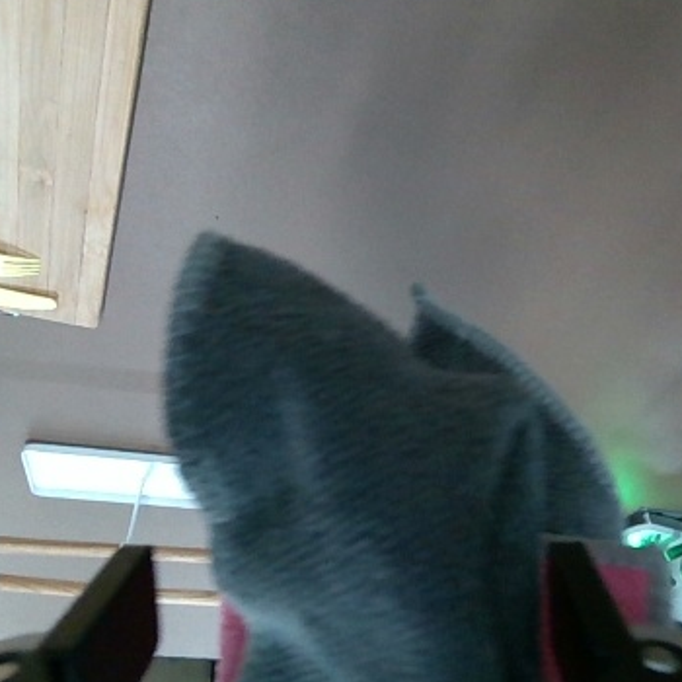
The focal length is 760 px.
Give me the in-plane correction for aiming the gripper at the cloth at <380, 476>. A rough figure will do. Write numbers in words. Right zero inches; up one inch.
